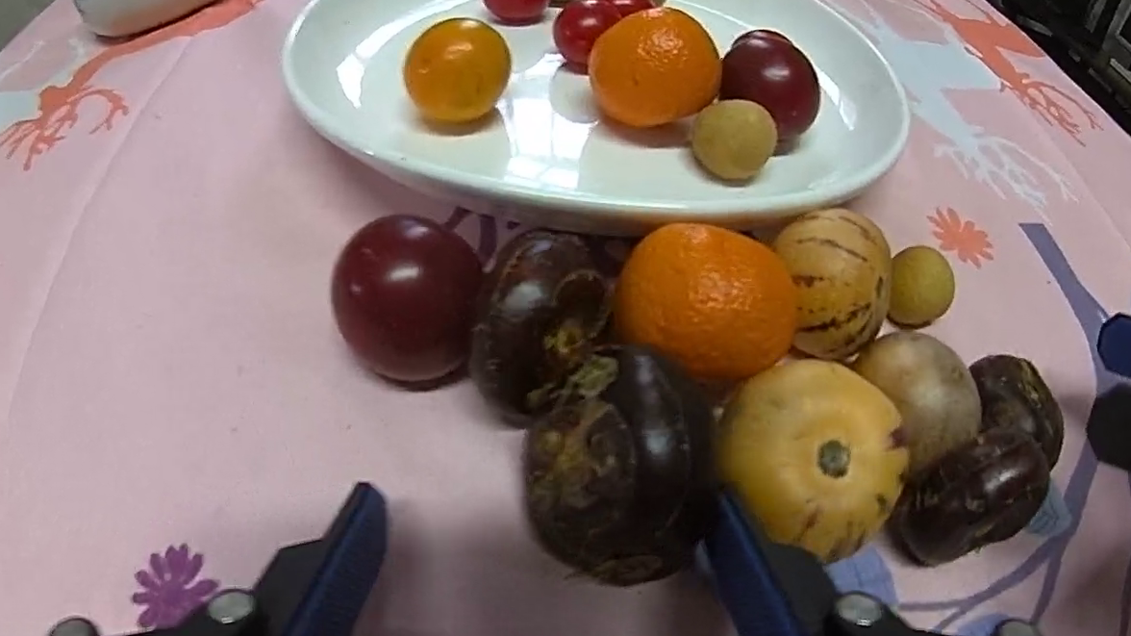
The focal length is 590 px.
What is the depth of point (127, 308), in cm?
15.6
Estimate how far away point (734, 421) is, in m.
0.118
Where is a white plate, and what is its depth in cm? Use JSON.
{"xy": [545, 159], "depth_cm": 19.4}
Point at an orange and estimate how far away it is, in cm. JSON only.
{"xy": [700, 293], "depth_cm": 12.4}
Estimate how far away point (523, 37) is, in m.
0.249
